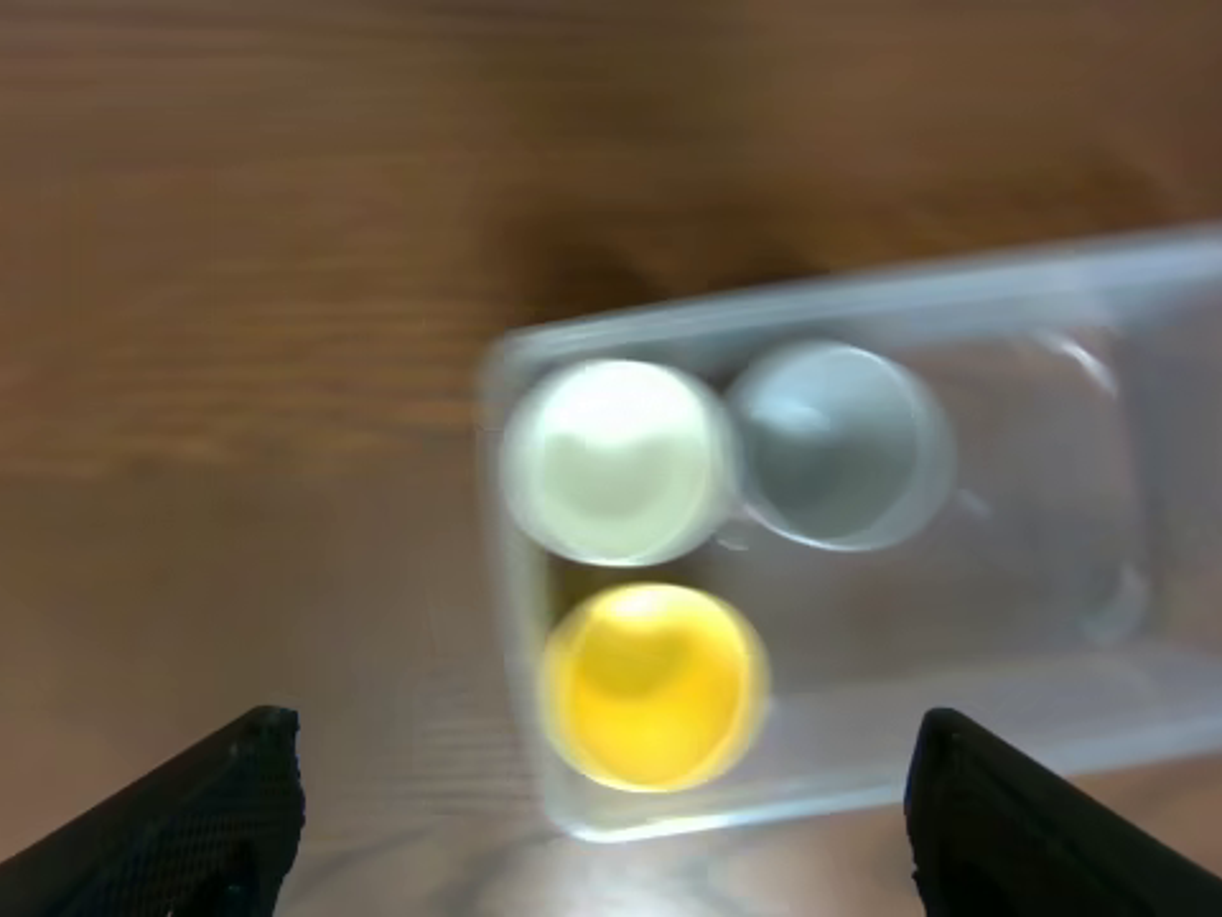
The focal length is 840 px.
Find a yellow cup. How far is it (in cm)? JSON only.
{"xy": [655, 661], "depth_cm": 32.1}
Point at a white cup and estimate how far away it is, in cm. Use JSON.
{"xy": [617, 447], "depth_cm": 32.4}
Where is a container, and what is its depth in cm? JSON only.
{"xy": [1126, 602], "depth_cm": 40.7}
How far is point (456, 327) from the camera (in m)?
0.398
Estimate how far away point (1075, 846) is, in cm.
6.4
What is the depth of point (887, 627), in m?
0.400
